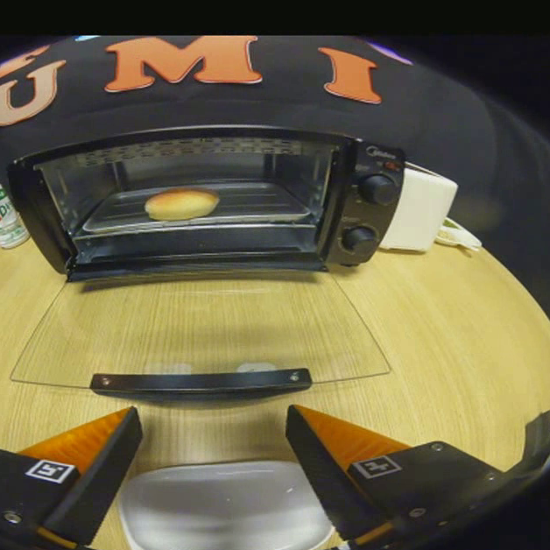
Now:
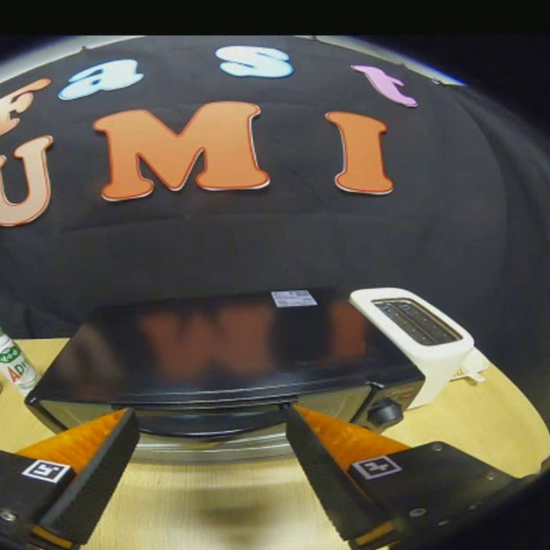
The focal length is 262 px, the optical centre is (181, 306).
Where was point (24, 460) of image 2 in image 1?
on the gripper
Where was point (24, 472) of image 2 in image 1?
on the gripper
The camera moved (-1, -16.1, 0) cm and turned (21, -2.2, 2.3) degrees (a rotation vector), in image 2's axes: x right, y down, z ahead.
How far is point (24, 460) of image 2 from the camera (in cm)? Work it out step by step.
Same point in image 1: it moves with the camera, so can't triangulate
Estimated depth ≈ 6.8 cm
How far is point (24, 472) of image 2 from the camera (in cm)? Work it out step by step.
Same point in image 1: it moves with the camera, so can't triangulate
Estimated depth ≈ 6.0 cm
